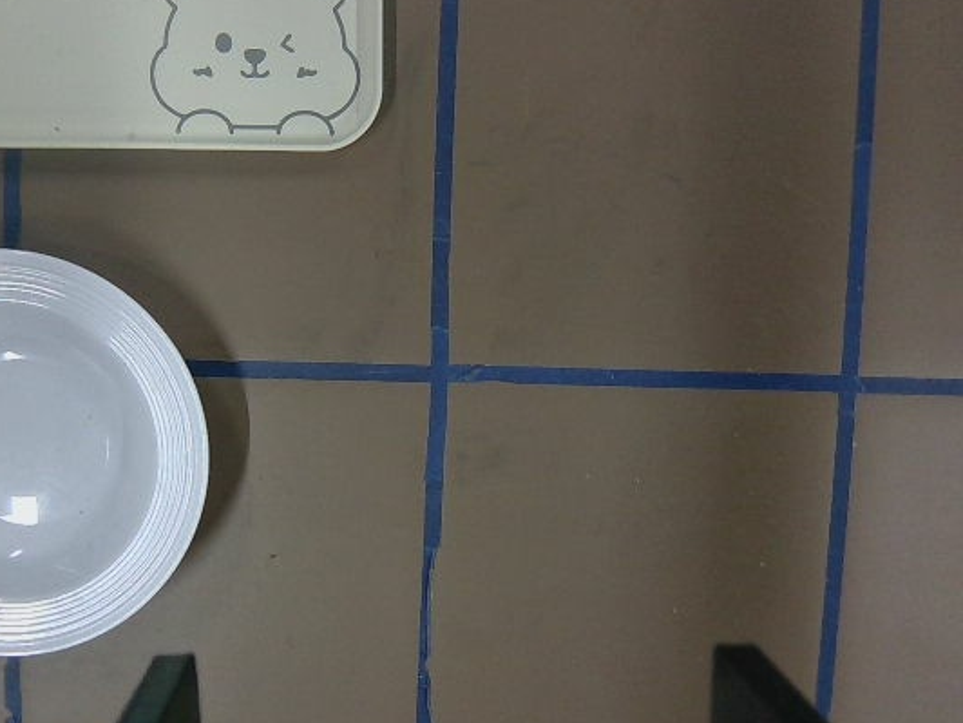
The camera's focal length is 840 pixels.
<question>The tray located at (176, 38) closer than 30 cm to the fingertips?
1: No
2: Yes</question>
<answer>1</answer>
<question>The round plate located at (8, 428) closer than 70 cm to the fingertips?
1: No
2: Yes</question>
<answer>2</answer>
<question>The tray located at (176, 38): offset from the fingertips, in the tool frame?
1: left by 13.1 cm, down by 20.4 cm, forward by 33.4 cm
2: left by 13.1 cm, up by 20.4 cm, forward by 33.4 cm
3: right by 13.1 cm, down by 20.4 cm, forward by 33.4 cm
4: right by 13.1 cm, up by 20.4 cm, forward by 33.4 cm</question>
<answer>2</answer>
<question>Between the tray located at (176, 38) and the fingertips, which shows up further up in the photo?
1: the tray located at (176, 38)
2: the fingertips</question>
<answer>1</answer>
